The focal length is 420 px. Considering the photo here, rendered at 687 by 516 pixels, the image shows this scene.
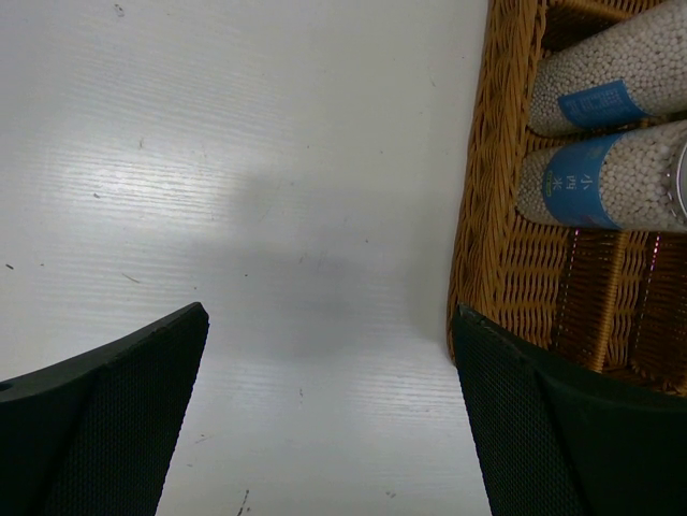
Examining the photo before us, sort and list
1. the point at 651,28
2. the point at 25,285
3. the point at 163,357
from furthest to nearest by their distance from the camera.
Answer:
1. the point at 25,285
2. the point at 651,28
3. the point at 163,357

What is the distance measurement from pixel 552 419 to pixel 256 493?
30.8cm

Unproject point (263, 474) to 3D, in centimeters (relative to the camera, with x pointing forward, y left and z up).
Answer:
(32.1, 6.1, -16.2)

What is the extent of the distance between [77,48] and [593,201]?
0.325 metres

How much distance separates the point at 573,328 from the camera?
33.2 centimetres

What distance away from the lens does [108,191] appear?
10.64 inches

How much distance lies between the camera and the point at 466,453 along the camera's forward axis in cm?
36.0

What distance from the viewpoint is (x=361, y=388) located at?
33.0cm

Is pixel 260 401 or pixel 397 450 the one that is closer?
pixel 260 401

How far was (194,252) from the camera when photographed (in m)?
0.287

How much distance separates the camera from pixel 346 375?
0.325 m

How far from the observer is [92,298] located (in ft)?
0.905

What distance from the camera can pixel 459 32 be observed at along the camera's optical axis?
0.310m

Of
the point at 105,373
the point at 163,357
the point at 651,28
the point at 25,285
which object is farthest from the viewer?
the point at 25,285

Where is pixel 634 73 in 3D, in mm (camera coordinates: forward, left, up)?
(227, -159, 102)

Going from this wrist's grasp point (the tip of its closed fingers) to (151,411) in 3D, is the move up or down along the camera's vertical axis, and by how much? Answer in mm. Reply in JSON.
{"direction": "down", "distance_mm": 21}

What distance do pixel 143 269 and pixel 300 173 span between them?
0.408 ft

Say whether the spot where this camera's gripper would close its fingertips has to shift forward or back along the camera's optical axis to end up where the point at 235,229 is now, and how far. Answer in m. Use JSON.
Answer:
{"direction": "forward", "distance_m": 0.142}

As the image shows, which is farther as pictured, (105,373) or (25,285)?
(25,285)

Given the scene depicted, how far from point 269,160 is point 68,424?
0.778ft

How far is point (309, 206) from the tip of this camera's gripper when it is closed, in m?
0.163

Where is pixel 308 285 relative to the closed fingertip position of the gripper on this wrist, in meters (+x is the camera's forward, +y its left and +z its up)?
(0.159, 0.019, 0.000)

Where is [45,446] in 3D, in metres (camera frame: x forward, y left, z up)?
(0.070, 0.050, -0.031)

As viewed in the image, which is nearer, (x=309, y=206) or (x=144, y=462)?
(x=144, y=462)

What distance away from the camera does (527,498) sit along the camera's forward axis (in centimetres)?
8.4

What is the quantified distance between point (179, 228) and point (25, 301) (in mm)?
106

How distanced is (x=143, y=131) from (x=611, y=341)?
0.410m
